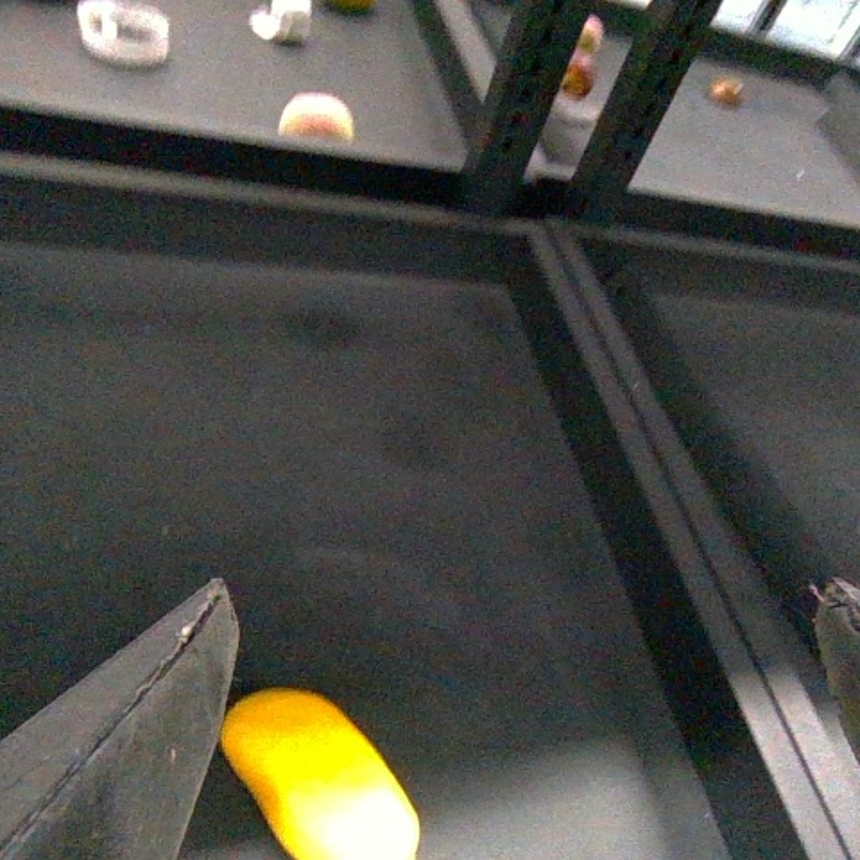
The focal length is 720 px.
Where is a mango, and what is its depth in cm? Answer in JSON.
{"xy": [318, 774], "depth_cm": 35.0}
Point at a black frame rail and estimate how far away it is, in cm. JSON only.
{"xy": [631, 482], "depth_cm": 54.2}
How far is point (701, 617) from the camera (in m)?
0.47
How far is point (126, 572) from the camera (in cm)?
44.5
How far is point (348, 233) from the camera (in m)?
0.65
